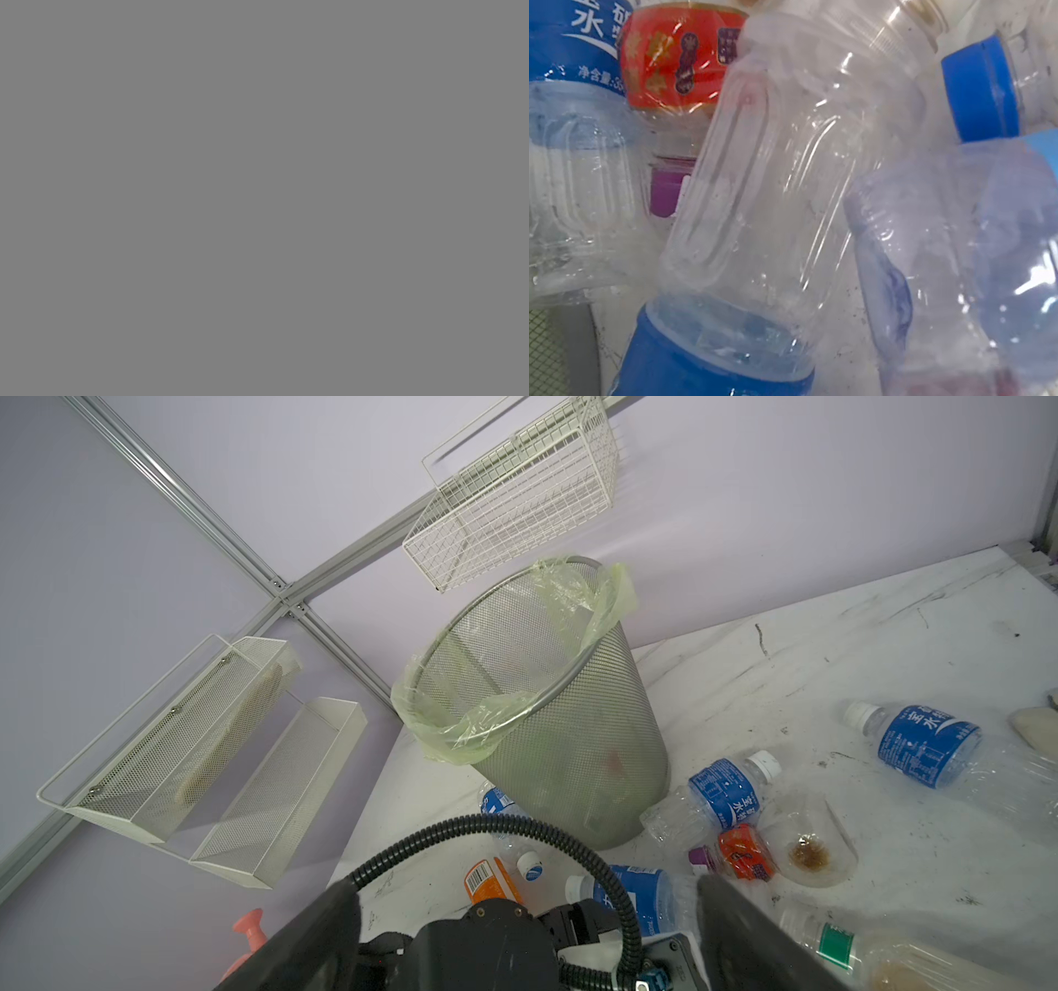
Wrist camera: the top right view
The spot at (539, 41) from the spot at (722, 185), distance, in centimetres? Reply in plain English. The actual distance between the spot at (539, 41) and the spot at (722, 185) is close to 9.6 centimeters.
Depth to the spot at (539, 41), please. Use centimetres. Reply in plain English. The spot at (539, 41) has a depth from the camera of 18.7 centimeters.
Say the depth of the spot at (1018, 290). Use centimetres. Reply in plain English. The spot at (1018, 290) is at a depth of 7.8 centimeters.
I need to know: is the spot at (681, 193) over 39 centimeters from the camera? no
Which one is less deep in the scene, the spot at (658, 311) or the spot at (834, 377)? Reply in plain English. Of the spot at (658, 311) and the spot at (834, 377), the camera is closer to the spot at (658, 311).
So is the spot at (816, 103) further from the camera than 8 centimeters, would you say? yes
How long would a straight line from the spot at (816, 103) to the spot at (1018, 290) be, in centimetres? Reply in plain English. The actual distance between the spot at (816, 103) and the spot at (1018, 290) is close to 8.1 centimeters.
